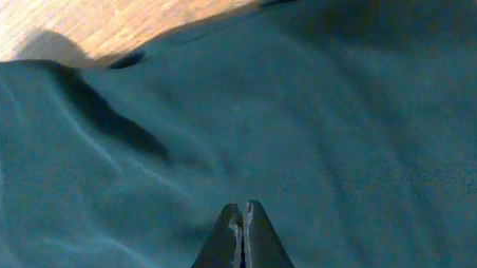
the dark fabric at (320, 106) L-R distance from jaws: Right: 5 centimetres
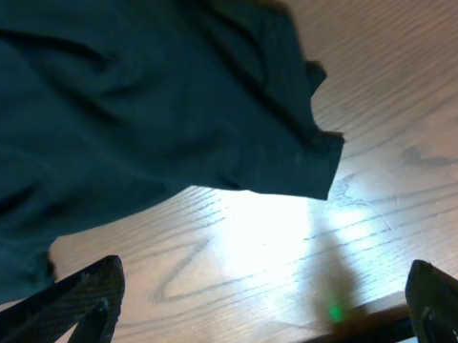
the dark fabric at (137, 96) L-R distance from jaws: Left: 11 centimetres
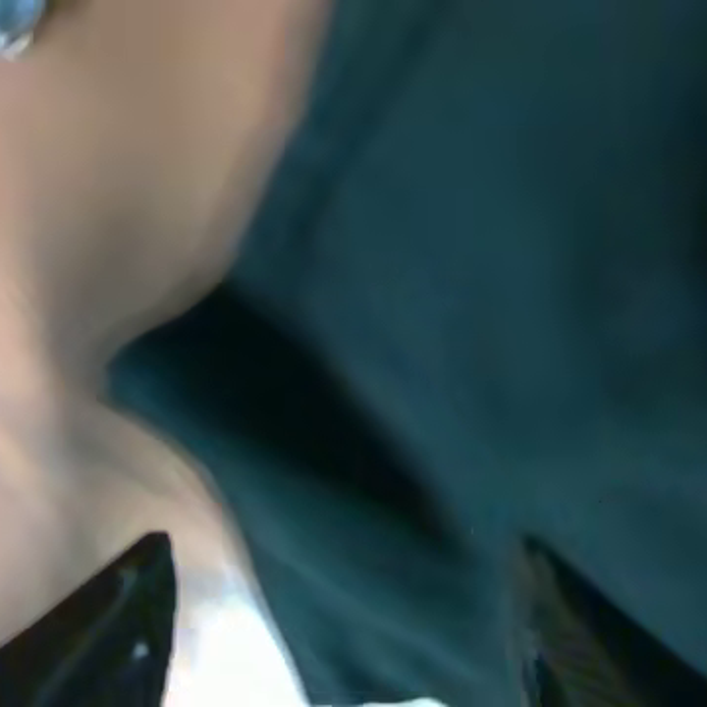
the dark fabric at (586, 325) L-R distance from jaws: Right: 6 centimetres
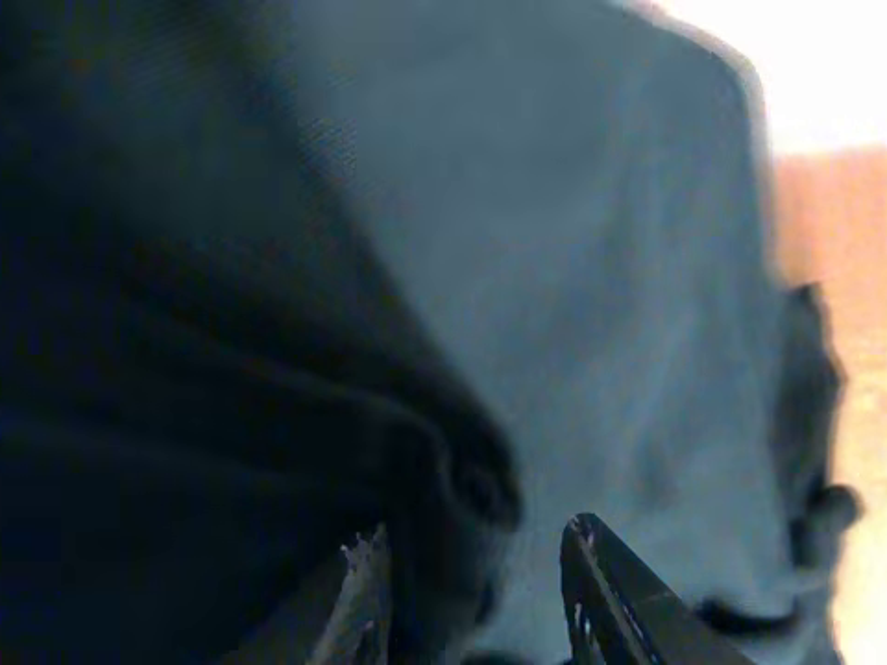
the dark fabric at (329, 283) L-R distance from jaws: Left: 2 centimetres
